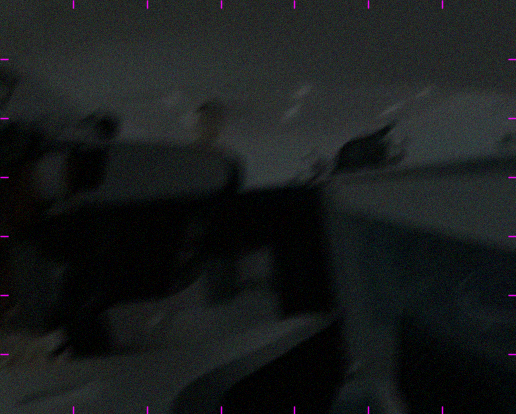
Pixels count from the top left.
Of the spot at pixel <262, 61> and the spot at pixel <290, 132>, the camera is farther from the spot at pixel <290, 132>.
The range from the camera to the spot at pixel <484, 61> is 2.86m.
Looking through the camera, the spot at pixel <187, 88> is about 3.09m away.
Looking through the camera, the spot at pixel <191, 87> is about 3.09m away.
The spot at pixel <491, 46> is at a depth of 2.80m.
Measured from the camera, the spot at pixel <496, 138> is 4.27m away.
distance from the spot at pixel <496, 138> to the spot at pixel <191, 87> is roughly 5.91m
